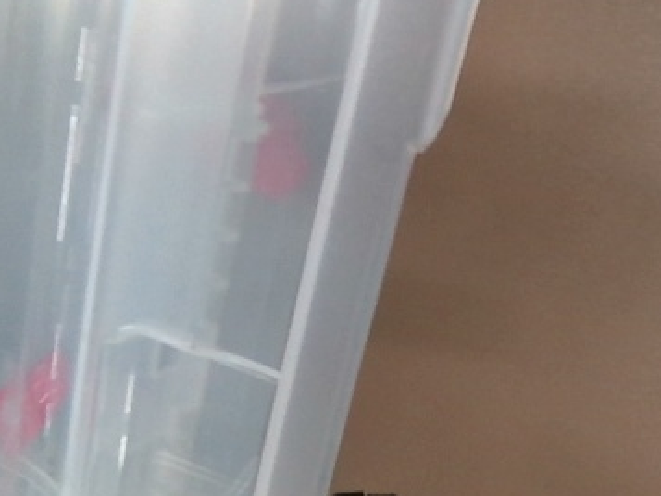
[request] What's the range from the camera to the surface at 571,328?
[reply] Roughly 28.5 cm from the viewpoint.
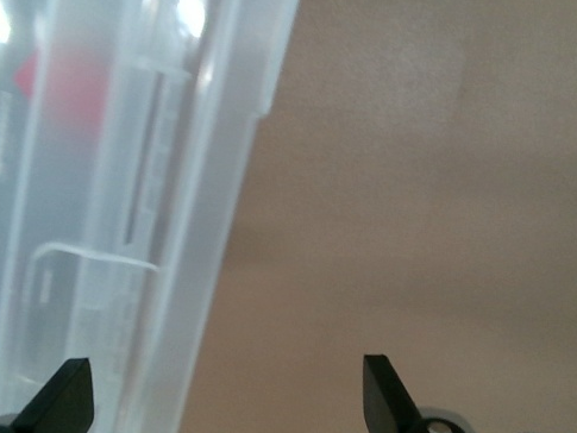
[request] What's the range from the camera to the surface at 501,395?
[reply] Roughly 37.8 cm from the viewpoint.
